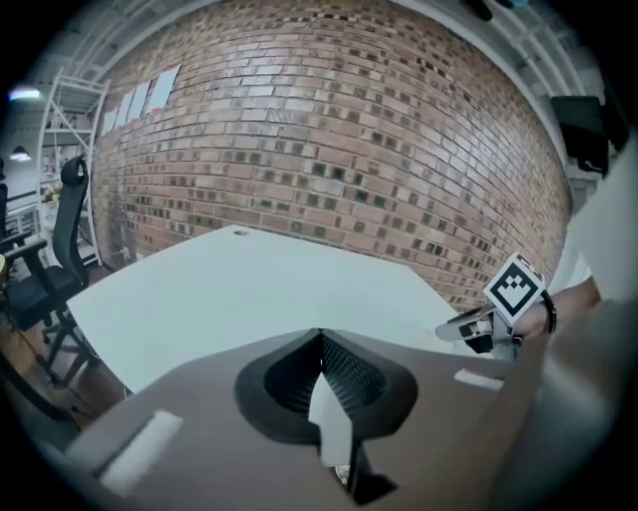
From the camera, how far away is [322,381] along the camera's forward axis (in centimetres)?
13.8

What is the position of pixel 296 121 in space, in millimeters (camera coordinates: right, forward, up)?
(-81, 463, 514)

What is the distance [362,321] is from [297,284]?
0.144m

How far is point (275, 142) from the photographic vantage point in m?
0.492

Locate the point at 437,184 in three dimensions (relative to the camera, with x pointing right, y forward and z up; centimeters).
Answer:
(52.2, 51.7, 30.7)

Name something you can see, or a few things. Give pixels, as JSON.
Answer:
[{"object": "flat white strip", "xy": [333, 418]}]

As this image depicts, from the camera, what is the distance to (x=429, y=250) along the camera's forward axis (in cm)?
61.9

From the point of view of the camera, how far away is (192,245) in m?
0.339

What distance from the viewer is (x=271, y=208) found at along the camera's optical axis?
0.582m

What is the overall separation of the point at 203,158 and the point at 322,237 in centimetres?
64.7

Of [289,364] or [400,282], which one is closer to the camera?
[289,364]

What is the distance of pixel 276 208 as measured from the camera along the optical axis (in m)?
0.583

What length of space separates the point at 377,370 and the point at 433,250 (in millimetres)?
777

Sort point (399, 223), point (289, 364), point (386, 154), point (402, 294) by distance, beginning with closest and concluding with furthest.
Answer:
point (289, 364) < point (402, 294) < point (386, 154) < point (399, 223)

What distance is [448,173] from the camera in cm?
49.5

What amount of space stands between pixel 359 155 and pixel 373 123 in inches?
5.94

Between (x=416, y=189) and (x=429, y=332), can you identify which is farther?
(x=416, y=189)

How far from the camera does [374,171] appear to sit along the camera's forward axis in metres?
0.520
